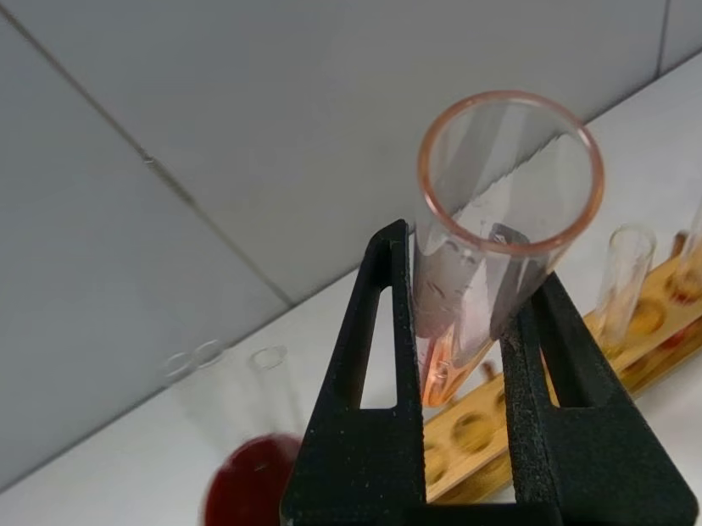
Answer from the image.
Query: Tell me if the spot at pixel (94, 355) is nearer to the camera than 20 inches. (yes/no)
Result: Yes.
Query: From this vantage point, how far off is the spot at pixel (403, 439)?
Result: Measured from the camera, the spot at pixel (403, 439) is 3.1 inches away.
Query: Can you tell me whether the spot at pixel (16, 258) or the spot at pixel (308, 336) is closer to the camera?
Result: Between the spot at pixel (16, 258) and the spot at pixel (308, 336), the one that comes first in depth is the spot at pixel (16, 258).
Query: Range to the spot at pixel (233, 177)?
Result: The spot at pixel (233, 177) sits 14.6 inches from the camera.
